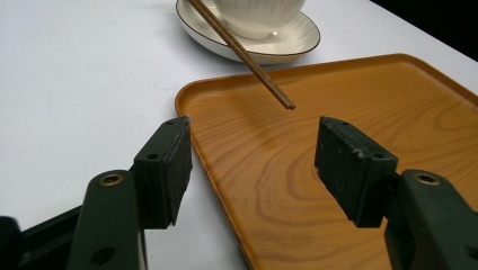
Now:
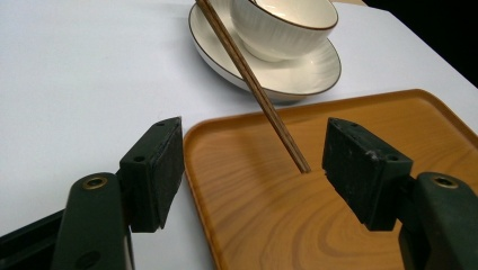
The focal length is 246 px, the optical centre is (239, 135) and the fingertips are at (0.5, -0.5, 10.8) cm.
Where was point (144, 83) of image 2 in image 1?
[142, 61]
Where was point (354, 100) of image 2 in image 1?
[339, 64]
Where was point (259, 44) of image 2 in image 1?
[242, 20]
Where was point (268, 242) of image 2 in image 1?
[263, 174]
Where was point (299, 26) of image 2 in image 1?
out of view
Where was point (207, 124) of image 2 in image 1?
[199, 84]
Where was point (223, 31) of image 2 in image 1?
[209, 14]
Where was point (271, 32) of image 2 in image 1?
[248, 4]
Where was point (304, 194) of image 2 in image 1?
[296, 136]
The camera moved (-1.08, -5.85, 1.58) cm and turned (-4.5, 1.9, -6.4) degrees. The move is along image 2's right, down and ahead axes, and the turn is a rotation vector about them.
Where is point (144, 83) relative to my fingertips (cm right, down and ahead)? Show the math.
In image 1: (142, 61)
Lens distortion: small
Without the rotation = (142, 61) rotated by (4.5, -1.9, 6.4) degrees = (140, 27)
Shift in y = 27 - 83 = -56 px
Pixels from centre = 27 - 135 = -108 px
Depth = (focal length * move down - pixels from centre * move ahead) / shift = (246 * (-5.85) - (-108) * 1.58) / (-56) = (-1439.1 - (-170.64)) / (-56) = -1268.46 / (-56) = 22.7 cm
Right of the camera = (x - centre x) * depth / focal length = (144 - 239) * 22.7 / 246 = -8.8 cm
Down from the camera = (y - centre y) * depth / focal length = (83 - 135) * 22.7 / 246 = -4.8 cm
Offset = (right, down, depth) - fingertips = (-8.8, -4.8, 22.7) - (0.5, -0.5, 10.8) = (-9.3, -4.3, 11.9) cm
Between the fingers? no
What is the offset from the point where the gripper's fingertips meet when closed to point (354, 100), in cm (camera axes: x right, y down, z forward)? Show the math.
In image 1: (339, 64)
Lens distortion: small
Without the rotation = (339, 64) rotated by (4.5, -1.9, 6.4) degrees = (340, 55)
Shift in y = 55 - 100 = -45 px
Pixels from centre = 55 - 135 = -80 px
Depth = (focal length * move down - pixels from centre * move ahead) / shift = (246 * (-5.85) - (-80) * 1.58) / (-45) = (-1439.1 - (-126.4)) / (-45) = -1312.7 / (-45) = 29.2 cm
Right of the camera ≈ 13.8 cm
Down from the camera ≈ -4.1 cm
Offset = (right, down, depth) - fingertips = (13.8, -4.1, 29.2) - (0.5, -0.5, 10.8) = (13.3, -3.6, 18.4) cm
Between the fingers? no
